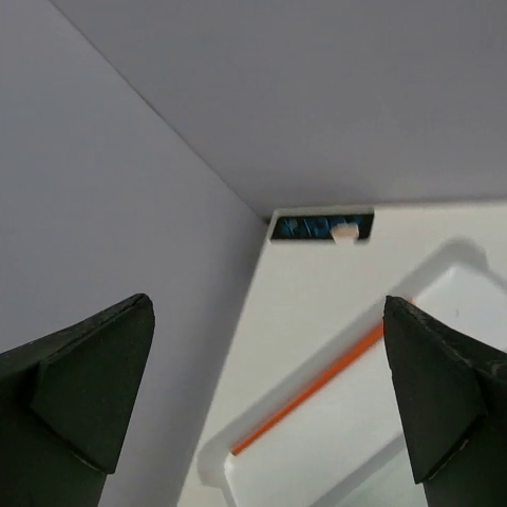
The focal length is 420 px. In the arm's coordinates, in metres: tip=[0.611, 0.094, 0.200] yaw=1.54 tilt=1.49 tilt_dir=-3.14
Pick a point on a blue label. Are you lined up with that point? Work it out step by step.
Blue label: pixel (321, 226)
Going straight down, the gripper lands at: (394, 417)
Offset right in the picture ~ -0.044 m
Offset up in the picture ~ 0.183 m
Picture right, in the arm's axes = (cos(yaw), sin(yaw)) = (cos(1.54), sin(1.54)) = (0.031, 1.000)
Picture up, in the arm's axes = (-sin(yaw), cos(yaw)) = (-1.000, 0.031)
Move = offset right * picture right + offset up * picture up = -0.044 * (0.031, 1.000) + 0.183 * (-1.000, 0.031) = (-0.184, -0.038) m
Goal = tip + move = (0.611, 0.094) + (-0.184, -0.038) = (0.427, 0.056) m
Distance to move = sqrt((-0.184)**2 + (-0.038)**2) = 0.188 m
Lined up (within 0.02 m)? 0.188 >= 0.02, so no
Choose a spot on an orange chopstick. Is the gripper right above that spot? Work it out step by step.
Orange chopstick: pixel (327, 375)
Going straight down, the gripper lands at: (394, 417)
Offset right in the picture ~ -0.046 m
Offset up in the picture ~ 0.035 m
Picture right, in the arm's axes = (cos(yaw), sin(yaw)) = (cos(1.54), sin(1.54)) = (0.031, 1.000)
Picture up, in the arm's axes = (-sin(yaw), cos(yaw)) = (-1.000, 0.031)
Move = offset right * picture right + offset up * picture up = -0.046 * (0.031, 1.000) + 0.035 * (-1.000, 0.031) = (-0.036, -0.045) m
Goal = tip + move = (0.611, 0.094) + (-0.036, -0.045) = (0.575, 0.049) m
Distance to move = sqrt((-0.036)**2 + (-0.045)**2) = 0.058 m
Lined up (within 0.02 m)? 0.058 >= 0.02, so no
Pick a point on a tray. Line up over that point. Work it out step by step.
Tray: pixel (217, 465)
Going straight down, the gripper lands at: (394, 417)
Offset right in the picture ~ -0.146 m
Offset up in the picture ~ -0.023 m
Picture right, in the arm's axes = (cos(yaw), sin(yaw)) = (cos(1.54), sin(1.54)) = (0.031, 1.000)
Picture up, in the arm's axes = (-sin(yaw), cos(yaw)) = (-1.000, 0.031)
Move = offset right * picture right + offset up * picture up = -0.146 * (0.031, 1.000) + (-0.023) * (-1.000, 0.031) = (0.018, -0.147) m
Goal = tip + move = (0.611, 0.094) + (0.018, -0.147) = (0.629, -0.053) m
Distance to move = sqrt(0.018**2 + (-0.147)**2) = 0.148 m
Lined up before moving (within 0.02 m)? 0.148 >= 0.02, so no
